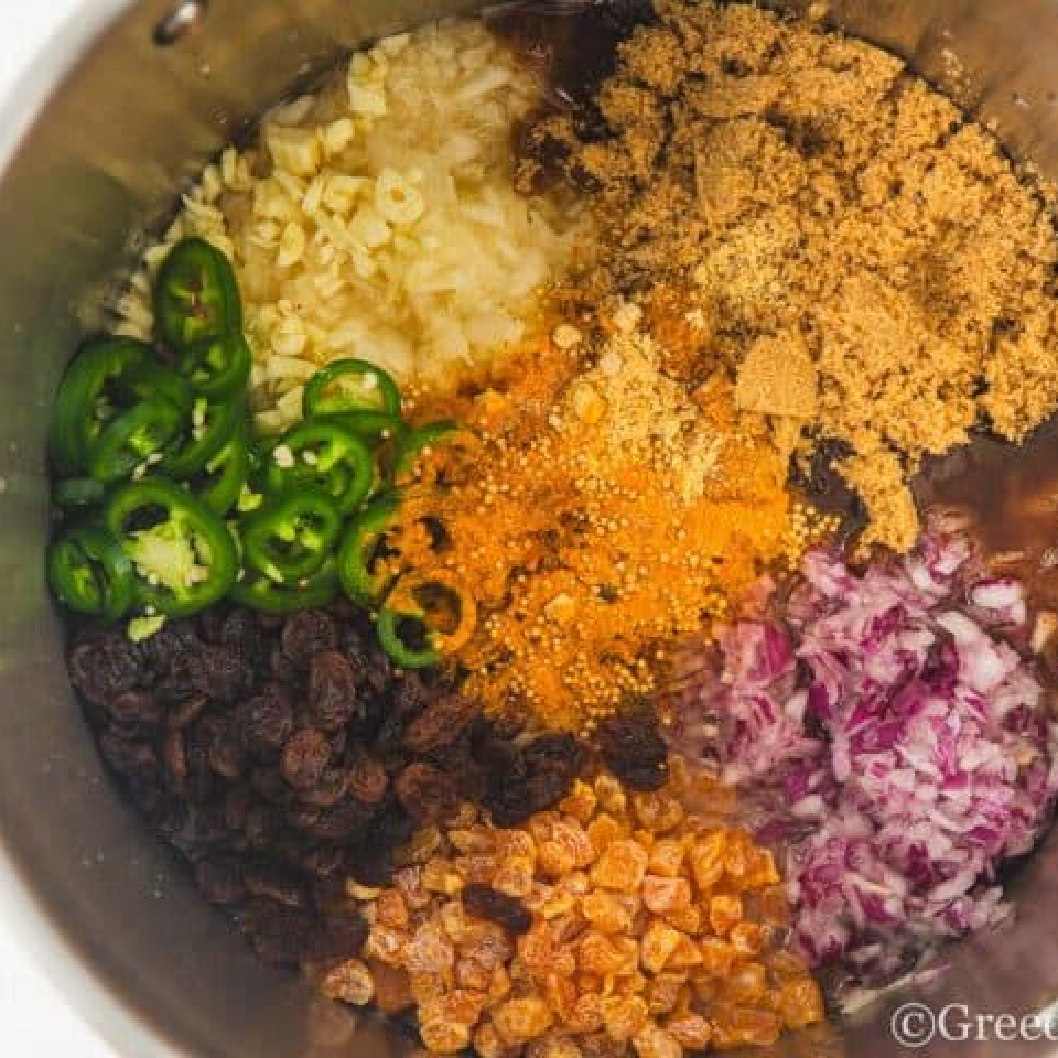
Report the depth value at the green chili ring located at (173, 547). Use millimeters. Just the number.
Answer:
322
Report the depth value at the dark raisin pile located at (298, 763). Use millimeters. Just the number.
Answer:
315
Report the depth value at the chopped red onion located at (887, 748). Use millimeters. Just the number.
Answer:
325
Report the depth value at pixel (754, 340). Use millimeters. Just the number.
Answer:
322
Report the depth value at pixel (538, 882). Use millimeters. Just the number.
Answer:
326
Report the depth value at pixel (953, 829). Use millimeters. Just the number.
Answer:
329
